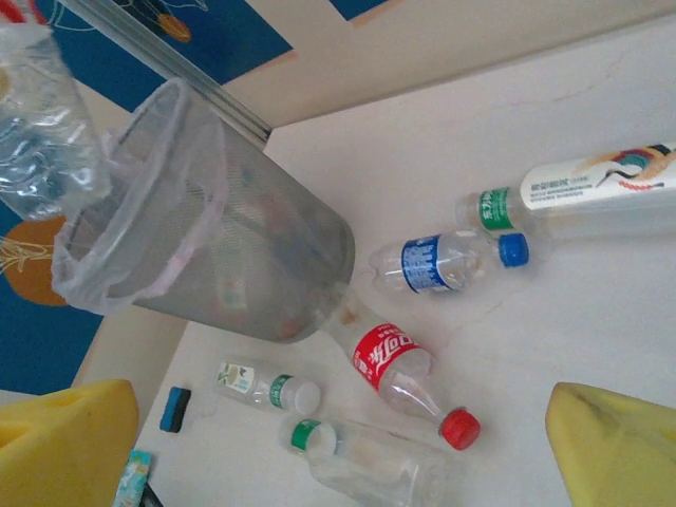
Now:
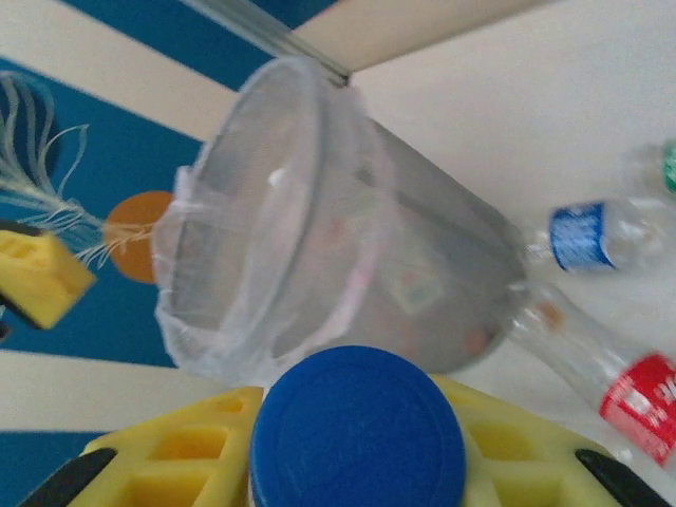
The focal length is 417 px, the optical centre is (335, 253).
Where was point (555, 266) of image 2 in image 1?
[407, 288]
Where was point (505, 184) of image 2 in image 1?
[382, 225]
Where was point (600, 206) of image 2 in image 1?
[437, 237]
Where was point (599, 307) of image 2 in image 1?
[442, 325]
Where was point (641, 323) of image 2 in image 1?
[470, 335]
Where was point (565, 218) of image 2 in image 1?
[413, 247]
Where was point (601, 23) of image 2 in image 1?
[456, 106]
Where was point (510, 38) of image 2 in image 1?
[395, 111]
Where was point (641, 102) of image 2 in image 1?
[478, 165]
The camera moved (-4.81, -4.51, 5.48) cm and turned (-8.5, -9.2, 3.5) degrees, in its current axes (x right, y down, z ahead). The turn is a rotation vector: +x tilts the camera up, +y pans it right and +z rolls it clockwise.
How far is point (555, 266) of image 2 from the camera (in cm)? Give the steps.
Same point in image 1: (407, 288)
Lens distortion: small
With the camera's turn undone = (407, 288) rotated by (8.5, 9.2, -3.5) degrees = (479, 219)
Shift in x = 479 - 555 = -76 px
Pixels from centre = 479 - 335 = 144 px
Depth = (focal length * move right - pixels from centre * move ahead) / shift = (417 * (-4.81) - 144 * 5.48) / (-76) = (-2005.77 - 789.12) / (-76) = -2794.89 / (-76) = 36.8 cm
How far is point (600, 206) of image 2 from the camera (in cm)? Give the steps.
Same point in image 1: (437, 237)
Lens distortion: small
With the camera's turn undone = (437, 237) rotated by (8.5, 9.2, -3.5) degrees = (511, 163)
Shift in x = 511 - 600 = -89 px
Pixels from centre = 511 - 335 = 176 px
Depth = (focal length * move right - pixels from centre * move ahead) / shift = (417 * (-4.81) - 176 * 5.48) / (-89) = (-2005.77 - 964.48) / (-89) = -2970.25 / (-89) = 33.4 cm
